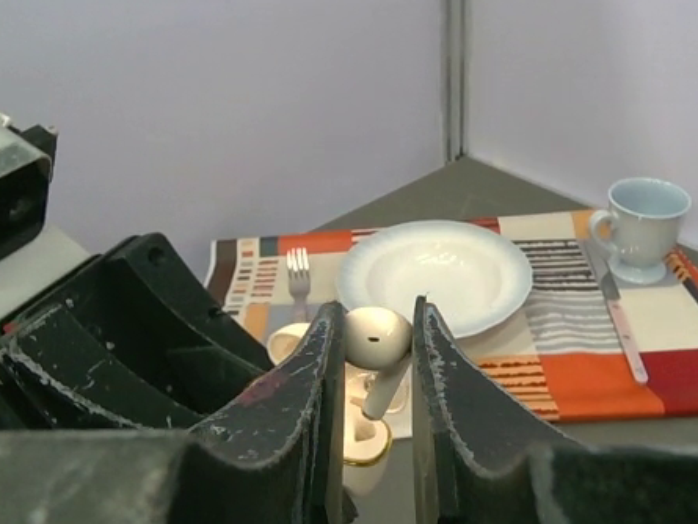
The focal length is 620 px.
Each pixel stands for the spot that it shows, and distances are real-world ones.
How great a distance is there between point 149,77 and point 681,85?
1.951 ft

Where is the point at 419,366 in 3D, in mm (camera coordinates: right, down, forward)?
(12, 18, 106)

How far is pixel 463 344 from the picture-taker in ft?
1.995

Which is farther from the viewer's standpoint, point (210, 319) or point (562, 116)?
point (562, 116)

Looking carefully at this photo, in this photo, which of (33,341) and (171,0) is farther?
(171,0)

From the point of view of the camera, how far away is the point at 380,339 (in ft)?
0.433

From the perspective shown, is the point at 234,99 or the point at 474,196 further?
the point at 474,196

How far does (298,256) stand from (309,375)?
2.142 feet

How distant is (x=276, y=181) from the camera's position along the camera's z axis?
0.819m

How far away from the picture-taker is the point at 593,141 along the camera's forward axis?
797 mm

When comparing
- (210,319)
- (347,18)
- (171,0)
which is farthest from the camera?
(347,18)

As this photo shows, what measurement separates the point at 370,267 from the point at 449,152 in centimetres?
39.0

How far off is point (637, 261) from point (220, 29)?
0.529 meters

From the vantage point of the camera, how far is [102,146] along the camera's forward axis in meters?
0.662

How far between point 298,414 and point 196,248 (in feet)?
2.383

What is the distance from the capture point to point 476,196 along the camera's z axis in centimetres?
86.0

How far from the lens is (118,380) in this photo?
0.686 ft

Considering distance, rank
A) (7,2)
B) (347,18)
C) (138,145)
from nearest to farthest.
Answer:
(7,2) < (138,145) < (347,18)

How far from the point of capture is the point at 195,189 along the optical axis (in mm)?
751

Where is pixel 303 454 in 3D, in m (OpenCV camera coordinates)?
(-0.005, 0.021, 0.068)

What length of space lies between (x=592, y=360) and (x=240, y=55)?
1.669 ft

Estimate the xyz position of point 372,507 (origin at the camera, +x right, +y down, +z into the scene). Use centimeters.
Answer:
(1.9, 19.0, 48.3)

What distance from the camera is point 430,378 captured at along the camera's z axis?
0.320 feet
